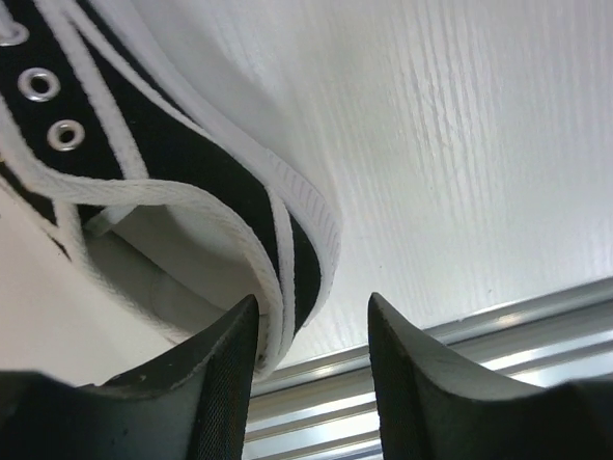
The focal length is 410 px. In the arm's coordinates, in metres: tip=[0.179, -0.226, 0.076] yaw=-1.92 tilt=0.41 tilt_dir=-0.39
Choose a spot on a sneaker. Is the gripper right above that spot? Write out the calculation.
Sneaker: pixel (166, 238)
Where the gripper would land: (308, 284)
Offset right in the image ~ -0.072 m
Offset up in the image ~ -0.004 m
Image right, in the arm's axes = (cos(yaw), sin(yaw)) = (cos(-1.92), sin(-1.92)) = (-0.342, -0.940)
Image up, in the arm's axes = (-sin(yaw), cos(yaw)) = (0.940, -0.342)
Move = offset right * image right + offset up * image up = -0.072 * (-0.342, -0.940) + (-0.004) * (0.940, -0.342) = (0.021, 0.069) m
Target = tip + move = (0.179, -0.226) + (0.021, 0.069) = (0.200, -0.157) m
Distance to move = sqrt(0.021**2 + 0.069**2) = 0.072 m
Lined up (within 0.02 m)? 0.072 >= 0.02, so no
